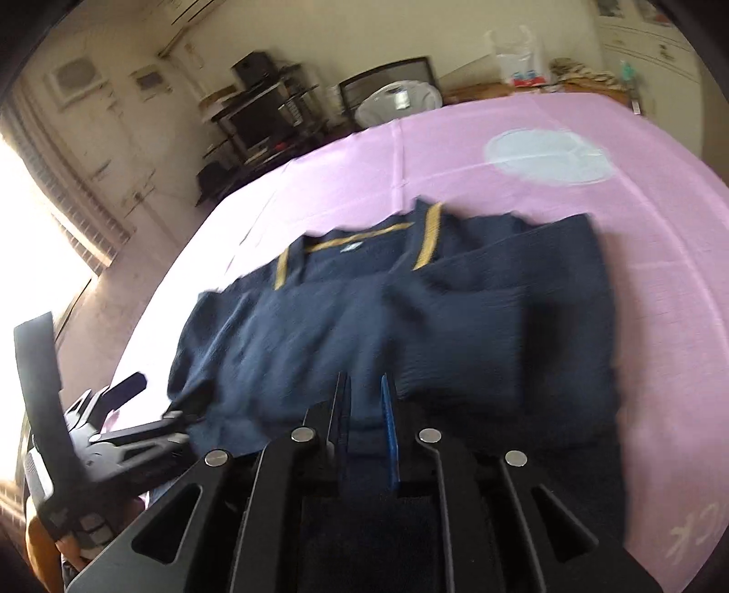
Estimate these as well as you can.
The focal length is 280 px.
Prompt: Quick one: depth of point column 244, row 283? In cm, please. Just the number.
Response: 27.8

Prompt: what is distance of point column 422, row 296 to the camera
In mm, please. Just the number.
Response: 161

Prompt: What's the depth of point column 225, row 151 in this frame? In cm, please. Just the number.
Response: 142.2

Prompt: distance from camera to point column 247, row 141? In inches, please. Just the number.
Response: 55.3

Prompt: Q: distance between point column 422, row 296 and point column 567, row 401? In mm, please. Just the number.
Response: 98

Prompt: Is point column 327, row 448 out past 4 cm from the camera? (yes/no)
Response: yes

